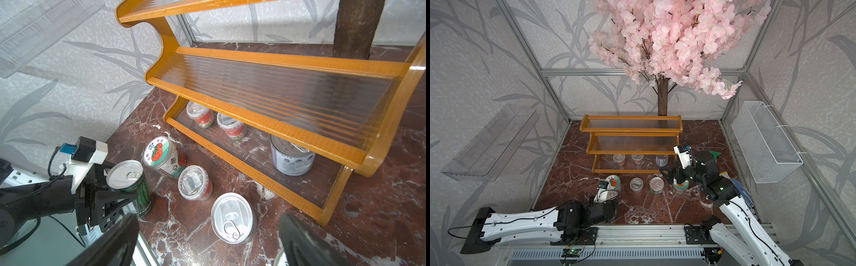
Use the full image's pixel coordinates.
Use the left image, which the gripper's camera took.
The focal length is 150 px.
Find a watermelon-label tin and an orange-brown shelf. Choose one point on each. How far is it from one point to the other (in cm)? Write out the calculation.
Watermelon-label tin: at (128, 182), depth ≈ 32.2 cm
Orange-brown shelf: at (265, 113), depth ≈ 23.2 cm
Difference in the image plane ≈ 28.9 cm
Depth difference = 32.2 - 23.2 = 9.0 cm
Distance = √(difference in the image plane² + depth difference²) = √(28.9² + 9.0²) = 30.3 cm
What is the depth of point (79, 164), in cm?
26.2
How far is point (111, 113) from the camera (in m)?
0.701
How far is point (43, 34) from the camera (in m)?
0.486
